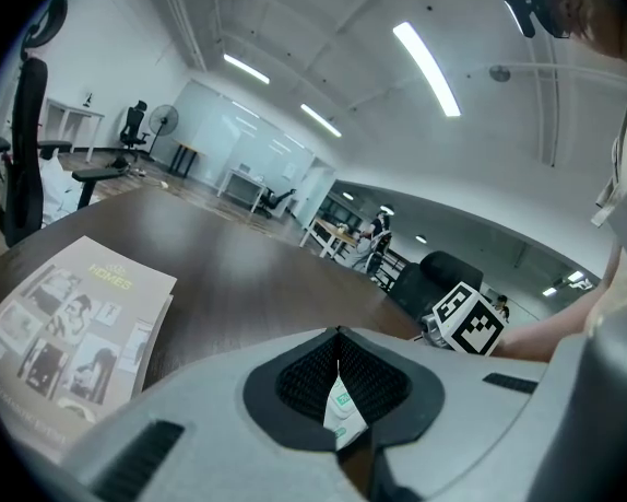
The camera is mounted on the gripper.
Between the point at <410, 104> and the point at <366, 95>, the lens is nearest to the point at <410, 104>.
Between the point at <370, 384> and the point at <200, 324>, the lens is nearest to the point at <370, 384>.
Between the point at <255, 188> and the point at <429, 111>, the lens is nearest to the point at <429, 111>.
Straight-line distance, the point at <429, 111> to the point at <255, 188>: four hundred fifty-seven centimetres.
The distance between the lens and the point at <300, 113> is three hundred eighty-six centimetres.
Between the point at <300, 113> and the point at <370, 384>, the distance is five hundred fifty centimetres.
